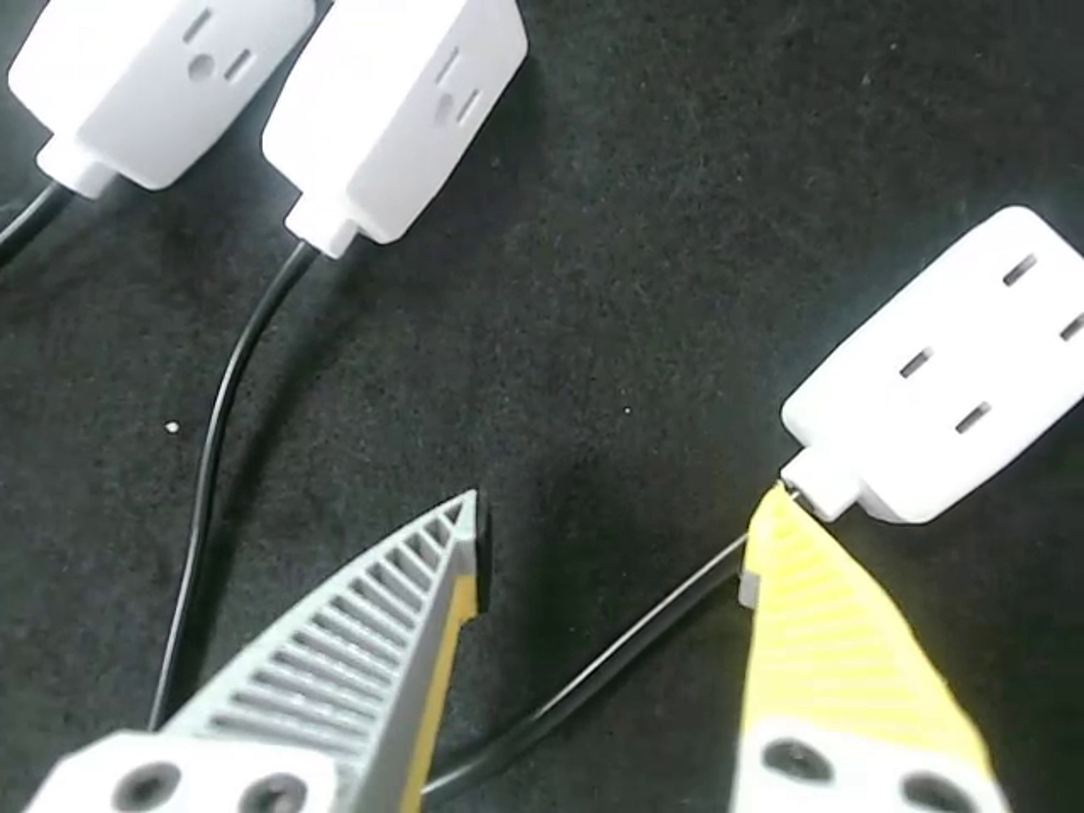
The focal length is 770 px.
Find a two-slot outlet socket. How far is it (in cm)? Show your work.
Location: (940, 398)
Opposite edges: (880, 308), (1013, 459)
Size in pixels = sqrt((1013 - 880)**2 + (459 - 308)**2) = 201 px
True size ~ 3.1 cm
Distance = focal length * true size / size in pixels = 770 * 3.1 / 201 = 11.9 cm
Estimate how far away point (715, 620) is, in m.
0.139
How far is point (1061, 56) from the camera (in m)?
0.146
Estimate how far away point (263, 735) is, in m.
0.081
